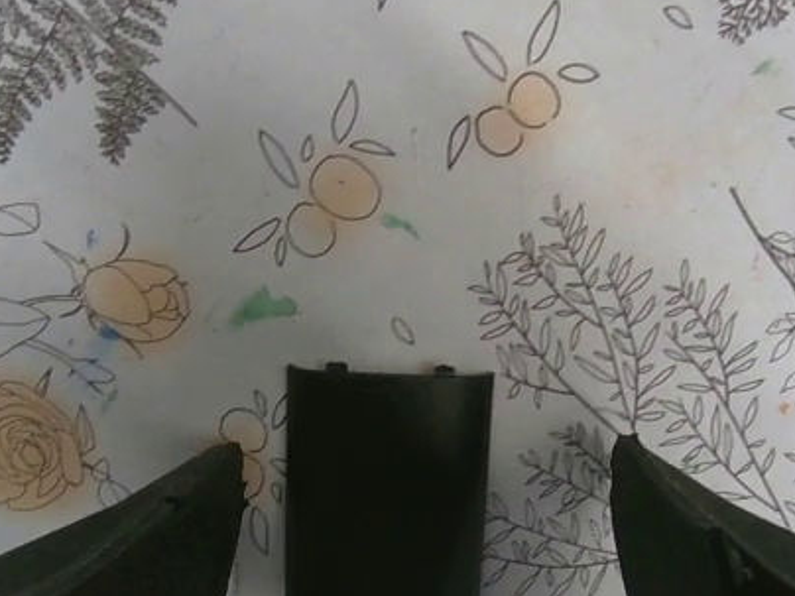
- what sideways move puts the gripper in line with the black cover at (x=386, y=447)? Use inches.
- 0.3 inches left
